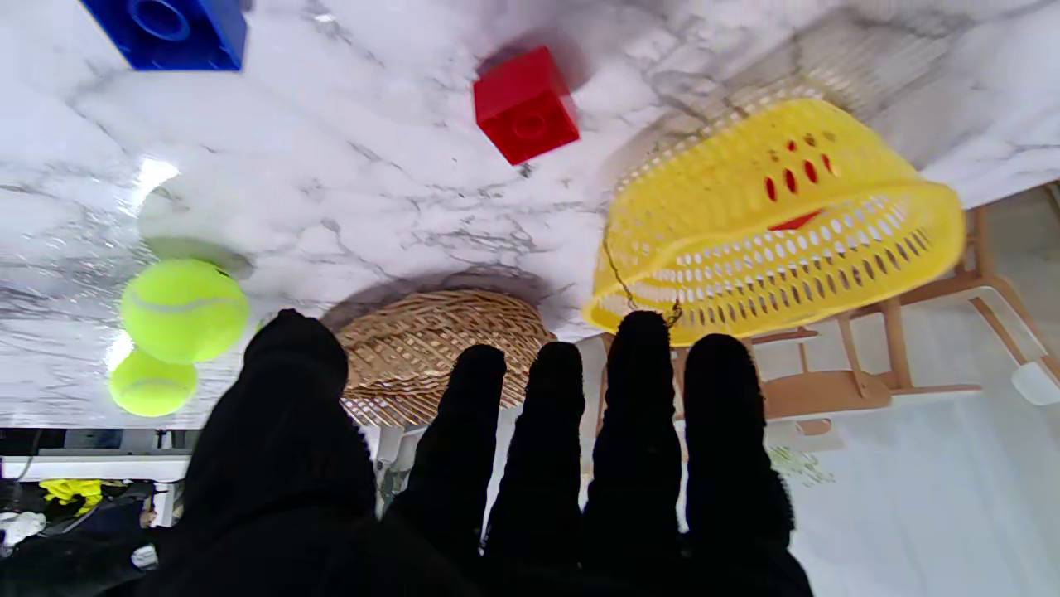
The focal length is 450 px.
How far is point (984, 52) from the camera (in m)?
0.19
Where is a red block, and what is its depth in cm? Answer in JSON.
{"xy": [524, 106], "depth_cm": 16.9}
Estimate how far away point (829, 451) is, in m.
0.59
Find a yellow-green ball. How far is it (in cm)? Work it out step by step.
Location: (185, 308)
Edge pixels: (154, 265), (214, 356)
Size in the image = √((214 - 154)² + (356 - 265)²) = 109 px
Physical size ≈ 6.2 cm
Distance = focal length × physical size / size in the image = 450 × 6.2 / 109 = 25.6 cm
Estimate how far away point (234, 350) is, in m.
0.46
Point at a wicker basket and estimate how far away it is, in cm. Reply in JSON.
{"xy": [407, 341], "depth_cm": 33.3}
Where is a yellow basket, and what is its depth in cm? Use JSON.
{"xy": [715, 222], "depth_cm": 17.9}
